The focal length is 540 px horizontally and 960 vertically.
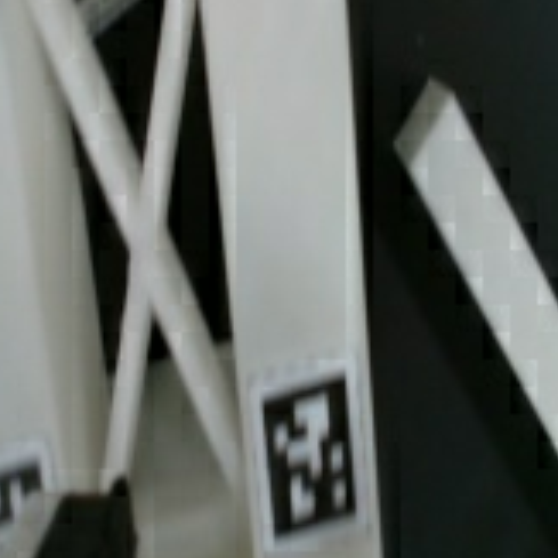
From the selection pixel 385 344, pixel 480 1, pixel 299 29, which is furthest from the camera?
pixel 385 344

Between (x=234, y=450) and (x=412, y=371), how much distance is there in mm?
117

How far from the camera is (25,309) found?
0.125 meters

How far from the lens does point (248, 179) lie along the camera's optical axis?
120mm

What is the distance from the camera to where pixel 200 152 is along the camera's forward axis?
8.48 inches

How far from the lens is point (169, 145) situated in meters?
0.130

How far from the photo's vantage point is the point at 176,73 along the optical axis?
126 millimetres

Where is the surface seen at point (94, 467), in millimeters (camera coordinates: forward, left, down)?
(145, 47, 27)

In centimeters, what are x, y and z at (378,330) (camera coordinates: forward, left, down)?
(22.8, -4.2, 1.2)

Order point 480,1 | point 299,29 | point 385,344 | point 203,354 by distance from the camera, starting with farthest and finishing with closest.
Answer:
point 385,344 > point 480,1 > point 203,354 > point 299,29

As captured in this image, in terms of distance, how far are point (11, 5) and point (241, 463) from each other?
0.078m

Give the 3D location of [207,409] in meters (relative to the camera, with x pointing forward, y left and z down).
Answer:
(0.135, 0.017, 0.018)

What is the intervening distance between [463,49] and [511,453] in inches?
4.11

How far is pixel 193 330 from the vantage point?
0.449 ft

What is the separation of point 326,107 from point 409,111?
10.6 cm

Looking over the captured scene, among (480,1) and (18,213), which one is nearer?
(18,213)

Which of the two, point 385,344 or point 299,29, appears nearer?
point 299,29

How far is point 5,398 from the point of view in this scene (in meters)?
0.129

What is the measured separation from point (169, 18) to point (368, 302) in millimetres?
126

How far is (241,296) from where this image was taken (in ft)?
0.408

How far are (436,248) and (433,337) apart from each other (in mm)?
22

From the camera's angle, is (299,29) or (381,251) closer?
(299,29)

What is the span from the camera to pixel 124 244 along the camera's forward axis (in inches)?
8.72
